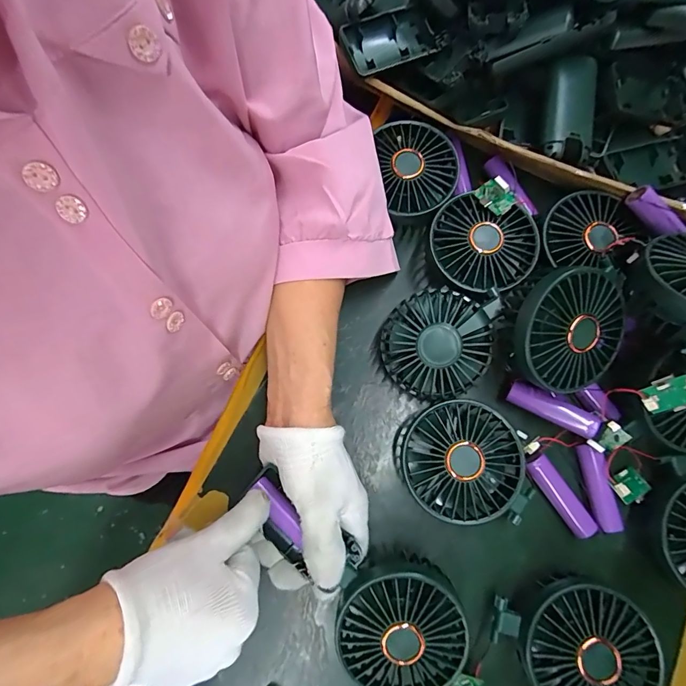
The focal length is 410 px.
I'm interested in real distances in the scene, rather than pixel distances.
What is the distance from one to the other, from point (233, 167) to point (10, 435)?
0.611 ft

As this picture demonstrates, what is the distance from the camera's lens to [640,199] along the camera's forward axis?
0.993ft

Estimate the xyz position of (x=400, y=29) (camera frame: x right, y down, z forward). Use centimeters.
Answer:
(5.2, -28.1, 36.7)

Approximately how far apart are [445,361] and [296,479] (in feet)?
0.440

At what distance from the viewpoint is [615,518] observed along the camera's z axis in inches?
11.80

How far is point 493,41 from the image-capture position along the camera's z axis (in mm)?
331

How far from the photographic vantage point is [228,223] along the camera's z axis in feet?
0.825

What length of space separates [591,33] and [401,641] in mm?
469

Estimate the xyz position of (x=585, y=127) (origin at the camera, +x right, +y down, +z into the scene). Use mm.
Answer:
(202, -178, 337)

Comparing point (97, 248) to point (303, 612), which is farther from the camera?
point (303, 612)

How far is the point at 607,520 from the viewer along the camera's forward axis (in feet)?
0.983

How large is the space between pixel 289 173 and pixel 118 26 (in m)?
0.131

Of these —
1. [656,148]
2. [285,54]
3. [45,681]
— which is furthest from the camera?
[656,148]

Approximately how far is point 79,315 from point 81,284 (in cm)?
1.6

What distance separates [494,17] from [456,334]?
0.254 metres

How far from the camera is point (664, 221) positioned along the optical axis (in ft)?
1.004

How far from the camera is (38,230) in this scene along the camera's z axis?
0.624ft

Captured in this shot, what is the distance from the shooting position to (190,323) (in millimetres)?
253

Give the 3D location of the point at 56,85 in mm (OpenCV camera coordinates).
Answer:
(-111, -100, 160)

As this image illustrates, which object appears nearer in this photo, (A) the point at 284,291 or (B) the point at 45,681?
(B) the point at 45,681

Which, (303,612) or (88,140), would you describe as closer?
(88,140)

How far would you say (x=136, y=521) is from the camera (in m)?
0.976

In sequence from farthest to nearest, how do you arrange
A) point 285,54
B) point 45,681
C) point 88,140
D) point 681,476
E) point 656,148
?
point 656,148
point 681,476
point 285,54
point 45,681
point 88,140
